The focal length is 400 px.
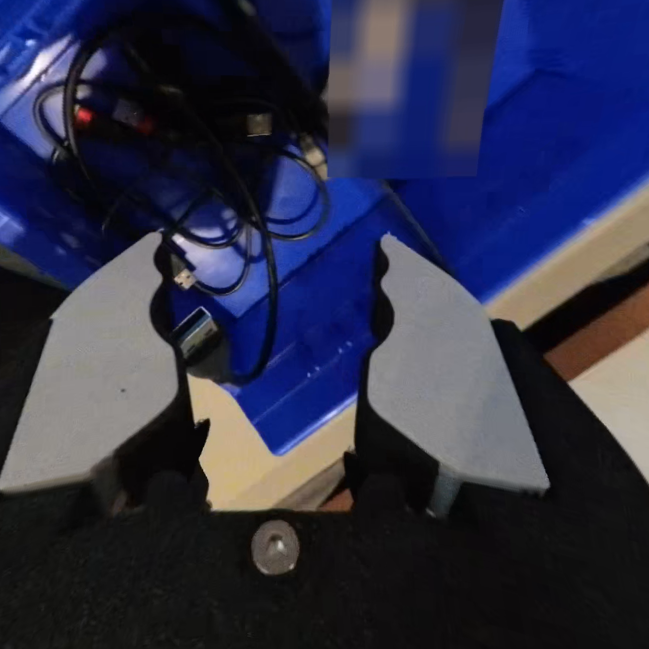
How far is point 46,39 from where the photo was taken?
12.0 cm

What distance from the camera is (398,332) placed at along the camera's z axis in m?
0.090

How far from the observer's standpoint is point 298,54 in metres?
0.194

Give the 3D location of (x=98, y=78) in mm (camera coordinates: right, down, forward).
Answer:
(-109, -118, 166)

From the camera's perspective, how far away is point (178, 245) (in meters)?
0.237

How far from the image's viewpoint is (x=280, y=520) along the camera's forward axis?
2.16 inches

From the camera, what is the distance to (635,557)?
0.061 metres

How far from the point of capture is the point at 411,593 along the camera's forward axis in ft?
0.167

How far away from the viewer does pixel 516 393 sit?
0.261 feet

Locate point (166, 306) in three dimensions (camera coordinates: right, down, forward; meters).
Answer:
(-0.039, -0.005, 0.094)

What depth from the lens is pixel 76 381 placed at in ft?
0.233

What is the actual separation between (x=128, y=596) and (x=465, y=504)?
0.046 metres

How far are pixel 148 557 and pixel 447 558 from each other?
35 mm

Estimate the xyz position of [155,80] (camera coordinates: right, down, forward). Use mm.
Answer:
(-82, -118, 171)
